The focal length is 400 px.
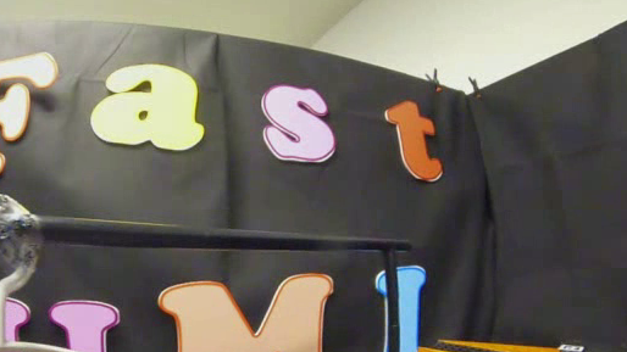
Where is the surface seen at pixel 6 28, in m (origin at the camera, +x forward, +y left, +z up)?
(0.646, 0.668, 0.435)

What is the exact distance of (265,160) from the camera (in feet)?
2.570

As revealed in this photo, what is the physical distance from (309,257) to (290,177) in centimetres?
18.7

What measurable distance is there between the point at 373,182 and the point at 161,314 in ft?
1.830

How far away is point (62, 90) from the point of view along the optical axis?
0.643m

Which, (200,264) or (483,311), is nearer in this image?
(200,264)

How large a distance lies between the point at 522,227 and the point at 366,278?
19.17 inches

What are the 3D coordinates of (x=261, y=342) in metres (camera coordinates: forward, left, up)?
(0.621, 0.077, -0.330)

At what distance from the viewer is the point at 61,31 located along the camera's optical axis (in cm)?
69.9

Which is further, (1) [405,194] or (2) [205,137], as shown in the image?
(1) [405,194]

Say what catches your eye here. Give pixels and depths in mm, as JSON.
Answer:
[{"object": "black rail", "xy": [143, 234], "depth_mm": 216}]

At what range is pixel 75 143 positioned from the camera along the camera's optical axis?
24.08 inches

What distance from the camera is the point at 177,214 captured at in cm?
64.6

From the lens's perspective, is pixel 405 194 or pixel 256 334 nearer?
pixel 256 334

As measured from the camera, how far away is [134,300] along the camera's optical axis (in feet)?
1.830

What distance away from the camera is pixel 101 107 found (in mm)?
661

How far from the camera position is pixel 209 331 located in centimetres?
58.3

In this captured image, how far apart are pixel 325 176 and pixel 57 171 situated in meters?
0.534
